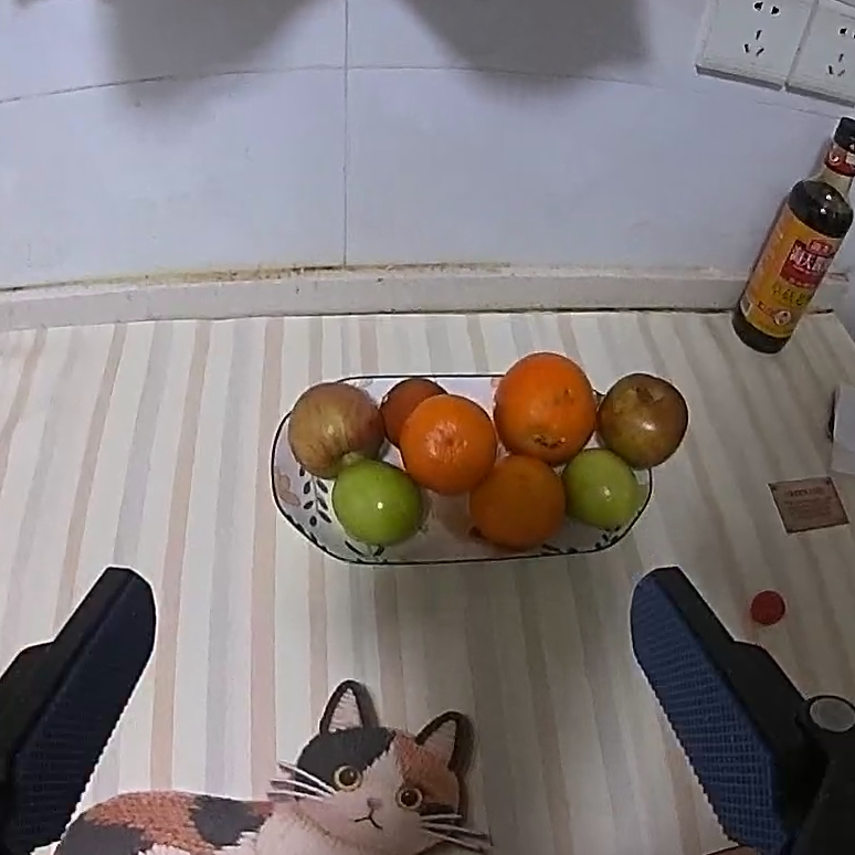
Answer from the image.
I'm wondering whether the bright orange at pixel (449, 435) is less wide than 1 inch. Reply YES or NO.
NO
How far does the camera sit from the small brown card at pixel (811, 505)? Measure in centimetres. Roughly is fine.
49 centimetres or so.
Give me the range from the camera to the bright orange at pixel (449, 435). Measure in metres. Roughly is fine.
0.42 metres.
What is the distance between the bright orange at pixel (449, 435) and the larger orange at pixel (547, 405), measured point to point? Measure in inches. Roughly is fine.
Best guess: 3 inches.
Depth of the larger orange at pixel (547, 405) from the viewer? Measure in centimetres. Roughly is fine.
45 centimetres from the camera.
